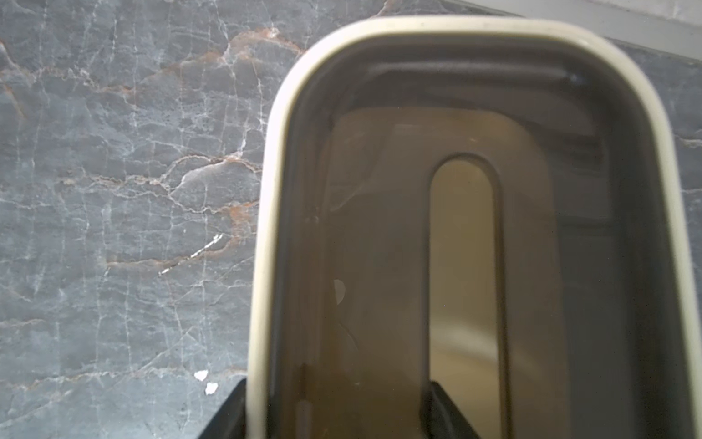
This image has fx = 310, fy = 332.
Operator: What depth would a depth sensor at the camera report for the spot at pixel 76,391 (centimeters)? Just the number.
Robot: 13.9
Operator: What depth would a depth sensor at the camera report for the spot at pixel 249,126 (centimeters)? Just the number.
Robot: 15.8
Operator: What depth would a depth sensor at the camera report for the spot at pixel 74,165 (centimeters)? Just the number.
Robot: 15.2
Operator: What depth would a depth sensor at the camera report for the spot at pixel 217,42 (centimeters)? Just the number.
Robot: 16.2
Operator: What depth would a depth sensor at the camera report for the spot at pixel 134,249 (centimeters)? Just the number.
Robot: 14.8
